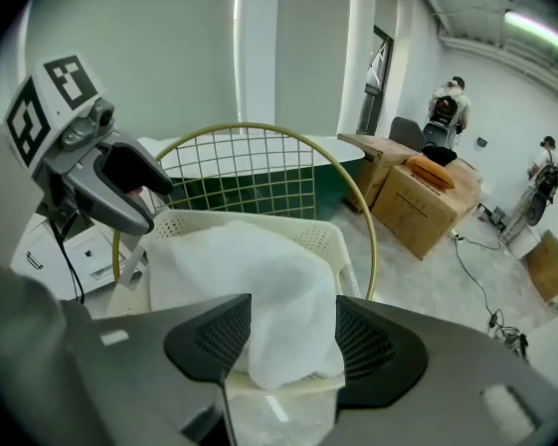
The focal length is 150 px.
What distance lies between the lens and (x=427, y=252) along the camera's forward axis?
72.1cm

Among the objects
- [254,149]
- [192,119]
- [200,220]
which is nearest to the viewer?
[200,220]

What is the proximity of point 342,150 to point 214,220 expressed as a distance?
81.1 centimetres

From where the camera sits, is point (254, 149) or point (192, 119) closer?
point (254, 149)

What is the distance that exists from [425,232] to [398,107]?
64.46 inches

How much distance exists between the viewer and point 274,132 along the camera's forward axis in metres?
0.985

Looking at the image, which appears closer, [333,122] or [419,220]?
[419,220]

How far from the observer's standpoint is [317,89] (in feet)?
3.266

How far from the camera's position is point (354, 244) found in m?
0.898

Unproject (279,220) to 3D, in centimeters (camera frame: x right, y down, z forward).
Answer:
(0.0, -0.5, 26.4)

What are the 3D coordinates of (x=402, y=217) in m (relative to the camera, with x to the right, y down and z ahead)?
(0.859, -0.044, 0.851)

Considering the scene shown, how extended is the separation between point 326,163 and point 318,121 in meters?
0.971

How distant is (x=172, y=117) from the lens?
75.5 cm

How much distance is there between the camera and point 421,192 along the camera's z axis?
0.682 metres

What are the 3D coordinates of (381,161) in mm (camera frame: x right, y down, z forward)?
(637, -393, 779)

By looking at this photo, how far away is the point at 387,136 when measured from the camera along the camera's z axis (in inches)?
58.82

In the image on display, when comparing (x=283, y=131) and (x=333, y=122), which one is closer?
(x=283, y=131)

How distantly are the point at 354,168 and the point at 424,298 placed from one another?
87.7cm

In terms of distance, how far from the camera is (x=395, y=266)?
76.0cm

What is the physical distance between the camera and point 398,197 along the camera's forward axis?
843 millimetres

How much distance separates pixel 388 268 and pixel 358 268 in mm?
211

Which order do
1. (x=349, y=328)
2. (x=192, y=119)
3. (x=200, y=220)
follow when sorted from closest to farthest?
(x=349, y=328), (x=200, y=220), (x=192, y=119)

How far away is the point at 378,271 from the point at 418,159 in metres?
0.825
